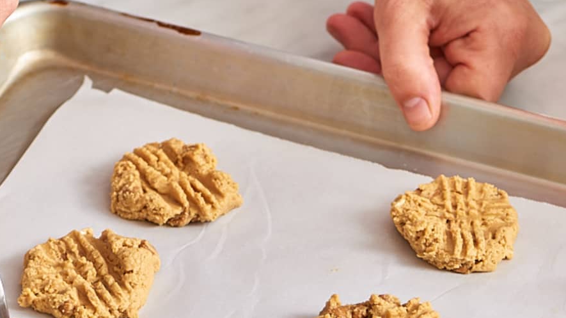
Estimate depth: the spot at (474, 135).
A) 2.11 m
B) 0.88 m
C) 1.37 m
B)
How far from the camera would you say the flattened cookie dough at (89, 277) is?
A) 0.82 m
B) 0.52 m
A)
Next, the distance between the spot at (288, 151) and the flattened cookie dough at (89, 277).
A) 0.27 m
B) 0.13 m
B)
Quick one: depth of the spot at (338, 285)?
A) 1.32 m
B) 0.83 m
B)
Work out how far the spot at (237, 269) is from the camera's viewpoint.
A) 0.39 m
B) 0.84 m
B)
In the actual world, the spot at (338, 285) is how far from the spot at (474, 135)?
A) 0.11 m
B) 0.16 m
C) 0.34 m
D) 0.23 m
A)
